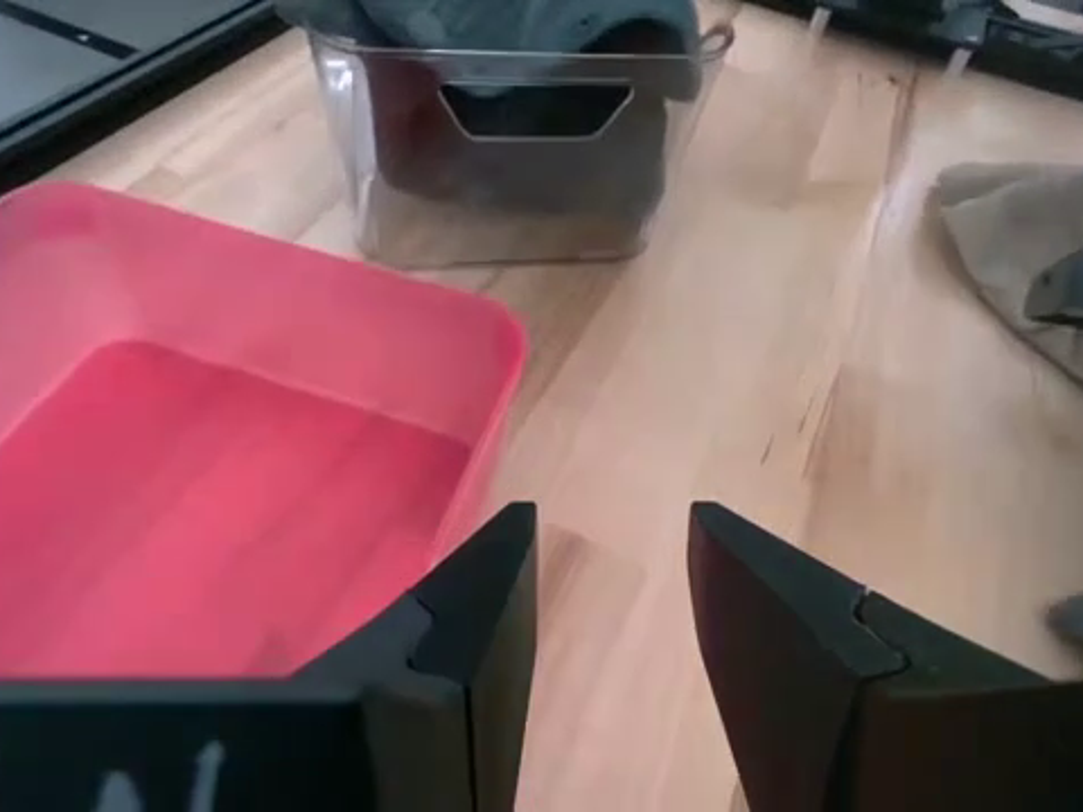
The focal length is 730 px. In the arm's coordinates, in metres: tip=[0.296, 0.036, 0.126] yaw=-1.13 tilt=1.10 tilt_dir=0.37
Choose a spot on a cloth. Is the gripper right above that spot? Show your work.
Cloth: pixel (1027, 213)
Spot straight below the gripper: (524, 799)
Gap right in the picture ~ 0.242 m
Gap up in the picture ~ 0.261 m
Picture right, in the arm's axes = (cos(yaw), sin(yaw)) = (cos(-1.13), sin(-1.13)) = (0.427, -0.904)
Picture up, in the arm's axes = (-sin(yaw), cos(yaw)) = (0.904, 0.427)
Move = gap right * picture right + gap up * picture up = 0.242 * (0.427, -0.904) + 0.261 * (0.904, 0.427) = (0.339, -0.107) m
Target = tip + move = (0.296, 0.036) + (0.339, -0.107) = (0.635, -0.071) m
Length of the move = sqrt(0.339**2 + (-0.107)**2) = 0.355 m
Lined up (within 0.02 m)? 0.355 >= 0.02, so no
